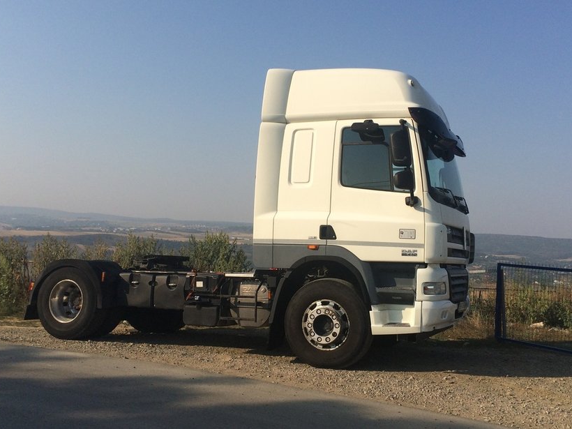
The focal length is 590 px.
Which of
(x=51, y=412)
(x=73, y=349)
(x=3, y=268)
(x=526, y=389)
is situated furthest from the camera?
(x=3, y=268)

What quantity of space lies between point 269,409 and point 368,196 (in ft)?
10.1

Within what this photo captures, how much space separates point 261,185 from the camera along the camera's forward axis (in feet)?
26.6

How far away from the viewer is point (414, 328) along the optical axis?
7.25 metres

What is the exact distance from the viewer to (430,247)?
7291 mm

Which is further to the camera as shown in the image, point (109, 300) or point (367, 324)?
point (109, 300)

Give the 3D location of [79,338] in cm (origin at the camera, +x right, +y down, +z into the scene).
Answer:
(-329, 198, 959)

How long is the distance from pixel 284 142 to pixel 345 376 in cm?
319

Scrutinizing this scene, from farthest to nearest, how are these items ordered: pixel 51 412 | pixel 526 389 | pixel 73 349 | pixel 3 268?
pixel 3 268 → pixel 73 349 → pixel 526 389 → pixel 51 412

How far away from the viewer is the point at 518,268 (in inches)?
404

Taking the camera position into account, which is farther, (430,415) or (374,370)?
(374,370)

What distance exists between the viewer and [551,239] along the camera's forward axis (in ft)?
88.9

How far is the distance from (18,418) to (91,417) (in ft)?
2.00

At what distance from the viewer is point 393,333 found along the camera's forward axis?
288 inches

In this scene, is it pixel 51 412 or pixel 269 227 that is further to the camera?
pixel 269 227

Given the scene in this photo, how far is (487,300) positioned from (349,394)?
18.3 ft

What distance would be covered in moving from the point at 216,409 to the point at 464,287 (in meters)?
4.25

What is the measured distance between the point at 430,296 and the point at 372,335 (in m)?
0.89

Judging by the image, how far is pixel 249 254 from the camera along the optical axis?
8.42 m

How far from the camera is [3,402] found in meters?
5.78

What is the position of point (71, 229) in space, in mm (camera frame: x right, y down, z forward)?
(-10192, 728, 28647)

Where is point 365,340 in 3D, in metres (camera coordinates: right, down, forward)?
(1.00, 1.60, 7.49)

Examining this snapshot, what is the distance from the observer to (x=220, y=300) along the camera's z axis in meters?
8.66
